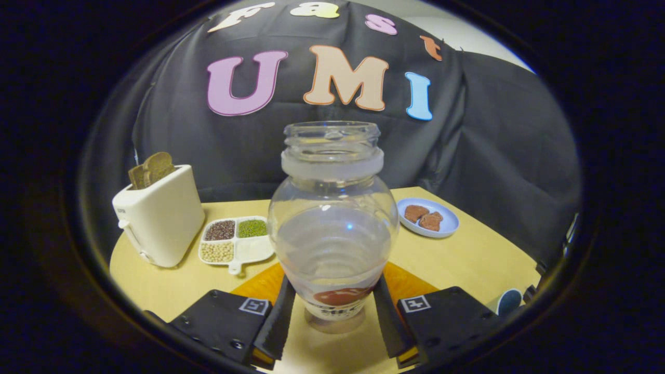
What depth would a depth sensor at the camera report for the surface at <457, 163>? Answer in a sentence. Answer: Measured from the camera, the surface at <457, 163> is 826 mm away.
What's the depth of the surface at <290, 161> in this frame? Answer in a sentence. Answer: The camera is separated from the surface at <290, 161> by 68 mm.
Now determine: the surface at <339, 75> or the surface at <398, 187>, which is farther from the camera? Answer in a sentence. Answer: Between the surface at <398, 187> and the surface at <339, 75>, the one that lies farther from the camera is the surface at <398, 187>.
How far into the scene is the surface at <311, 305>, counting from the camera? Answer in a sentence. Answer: Seen from the camera, the surface at <311, 305> lies at a depth of 96 mm.
